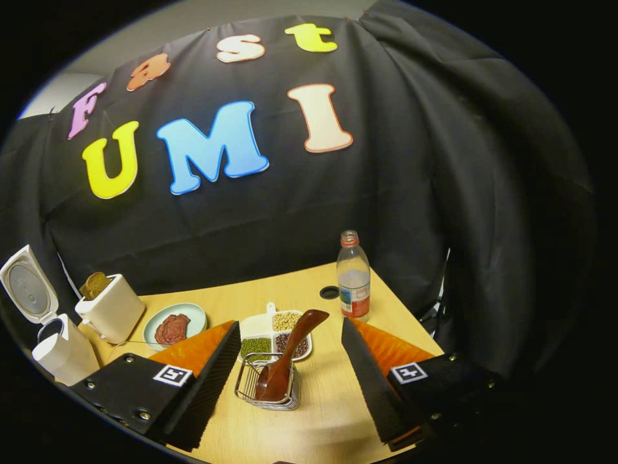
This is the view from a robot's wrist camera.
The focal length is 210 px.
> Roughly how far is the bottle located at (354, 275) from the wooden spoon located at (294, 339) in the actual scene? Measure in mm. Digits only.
157
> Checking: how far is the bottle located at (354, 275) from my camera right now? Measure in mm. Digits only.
332
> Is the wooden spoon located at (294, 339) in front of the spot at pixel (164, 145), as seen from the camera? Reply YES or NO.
YES.
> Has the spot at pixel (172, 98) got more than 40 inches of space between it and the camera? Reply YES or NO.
NO.
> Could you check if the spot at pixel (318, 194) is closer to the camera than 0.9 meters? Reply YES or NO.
YES.
